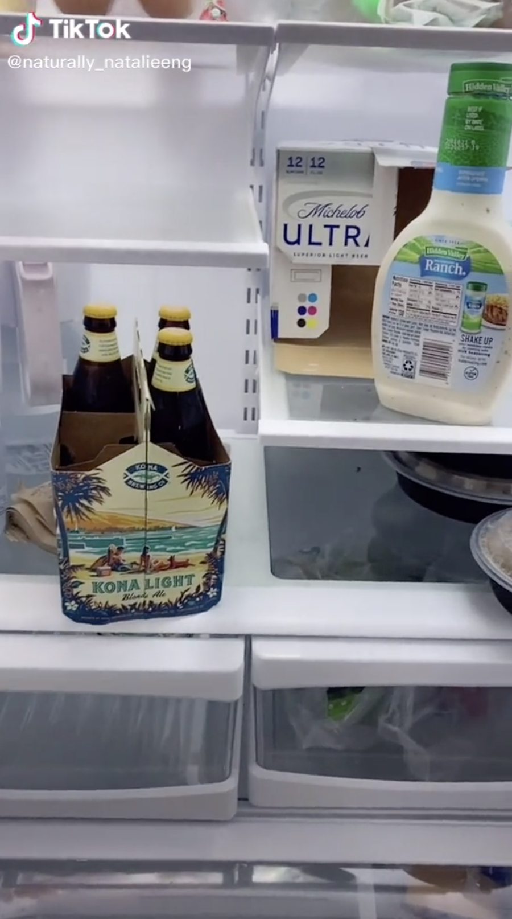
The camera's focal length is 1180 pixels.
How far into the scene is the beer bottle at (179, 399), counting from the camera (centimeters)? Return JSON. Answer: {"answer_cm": 93.3}
